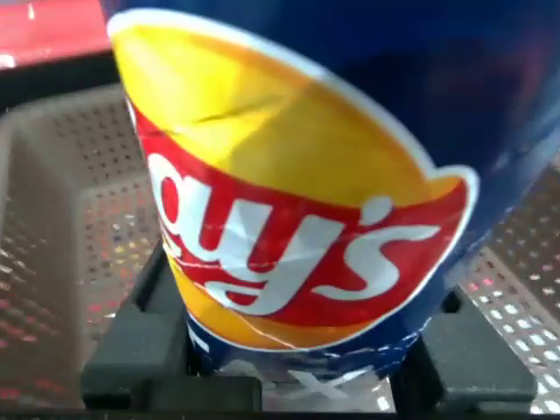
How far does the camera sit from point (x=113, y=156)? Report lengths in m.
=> 0.316 m
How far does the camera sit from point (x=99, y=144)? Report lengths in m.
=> 0.305 m
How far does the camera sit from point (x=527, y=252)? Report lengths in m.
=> 0.268 m
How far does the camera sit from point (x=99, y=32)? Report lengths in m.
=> 0.294 m
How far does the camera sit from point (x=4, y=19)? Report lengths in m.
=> 0.271 m
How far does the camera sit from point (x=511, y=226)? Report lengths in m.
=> 0.278 m
